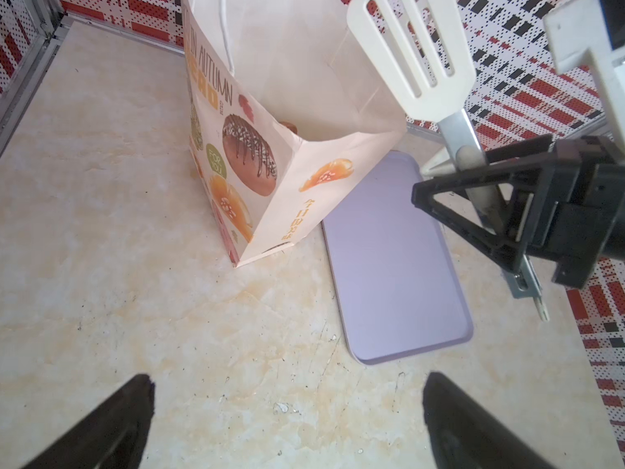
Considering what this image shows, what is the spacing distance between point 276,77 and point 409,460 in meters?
0.55

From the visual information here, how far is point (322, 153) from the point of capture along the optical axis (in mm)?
215

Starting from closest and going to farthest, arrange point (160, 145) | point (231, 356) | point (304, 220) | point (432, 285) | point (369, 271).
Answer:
point (304, 220), point (231, 356), point (160, 145), point (369, 271), point (432, 285)

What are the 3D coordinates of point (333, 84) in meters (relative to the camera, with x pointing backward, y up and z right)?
(-0.315, 0.158, 0.023)

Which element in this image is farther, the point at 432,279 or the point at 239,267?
the point at 432,279

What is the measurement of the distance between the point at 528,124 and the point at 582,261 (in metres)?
0.77

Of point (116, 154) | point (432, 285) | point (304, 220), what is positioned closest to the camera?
point (304, 220)

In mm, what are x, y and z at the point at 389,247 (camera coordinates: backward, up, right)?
(-542, -23, 143)

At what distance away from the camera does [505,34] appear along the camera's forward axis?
56.8 centimetres

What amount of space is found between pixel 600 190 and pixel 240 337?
372mm

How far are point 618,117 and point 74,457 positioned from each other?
0.26m

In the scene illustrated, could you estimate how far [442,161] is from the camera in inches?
8.50

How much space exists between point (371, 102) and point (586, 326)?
2.638ft

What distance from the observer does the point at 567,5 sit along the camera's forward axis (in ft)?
0.51

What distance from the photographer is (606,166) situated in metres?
0.15

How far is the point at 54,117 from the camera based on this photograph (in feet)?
1.25

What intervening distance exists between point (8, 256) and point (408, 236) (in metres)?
0.61

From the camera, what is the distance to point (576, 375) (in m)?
0.62

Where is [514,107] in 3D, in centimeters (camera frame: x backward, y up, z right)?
(-72.0, 28.9, 48.5)

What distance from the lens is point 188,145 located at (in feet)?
1.49

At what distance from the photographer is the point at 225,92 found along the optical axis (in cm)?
22.2

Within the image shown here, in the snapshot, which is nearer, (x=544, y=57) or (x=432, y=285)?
(x=432, y=285)

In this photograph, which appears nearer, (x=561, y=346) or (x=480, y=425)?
(x=480, y=425)
